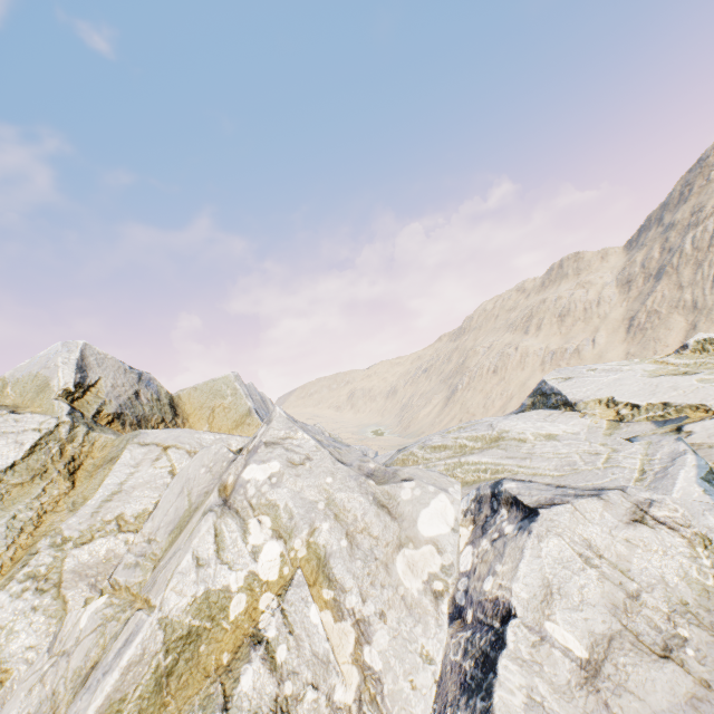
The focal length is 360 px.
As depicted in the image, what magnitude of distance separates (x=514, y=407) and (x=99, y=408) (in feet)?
189

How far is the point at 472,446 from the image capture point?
1422 centimetres

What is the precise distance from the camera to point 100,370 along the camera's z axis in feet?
43.7

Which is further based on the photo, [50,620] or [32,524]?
[32,524]

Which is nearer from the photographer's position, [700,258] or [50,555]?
[50,555]

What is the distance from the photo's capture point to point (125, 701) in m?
4.35

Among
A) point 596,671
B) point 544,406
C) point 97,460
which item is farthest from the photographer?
point 544,406

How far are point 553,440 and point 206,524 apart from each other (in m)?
11.1

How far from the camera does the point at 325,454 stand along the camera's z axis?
7113 millimetres

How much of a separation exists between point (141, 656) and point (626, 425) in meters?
14.0

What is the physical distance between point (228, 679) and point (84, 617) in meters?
4.13

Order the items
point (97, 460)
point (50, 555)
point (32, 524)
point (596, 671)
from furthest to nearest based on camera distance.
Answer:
1. point (97, 460)
2. point (32, 524)
3. point (50, 555)
4. point (596, 671)

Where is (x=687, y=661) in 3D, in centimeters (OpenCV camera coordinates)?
(374, 344, 404)

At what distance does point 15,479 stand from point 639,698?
13678mm

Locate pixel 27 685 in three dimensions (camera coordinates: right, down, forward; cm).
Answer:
(-570, 568, 617)

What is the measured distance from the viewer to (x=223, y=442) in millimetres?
11273

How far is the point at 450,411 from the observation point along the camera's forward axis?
76.0m

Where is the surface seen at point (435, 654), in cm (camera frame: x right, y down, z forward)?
(92, 347, 417)

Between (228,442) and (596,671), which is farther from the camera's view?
(228,442)

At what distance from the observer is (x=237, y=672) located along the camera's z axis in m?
4.51

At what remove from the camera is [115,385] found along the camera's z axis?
13.6m

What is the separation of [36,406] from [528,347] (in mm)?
77193

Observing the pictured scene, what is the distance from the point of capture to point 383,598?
4.76m
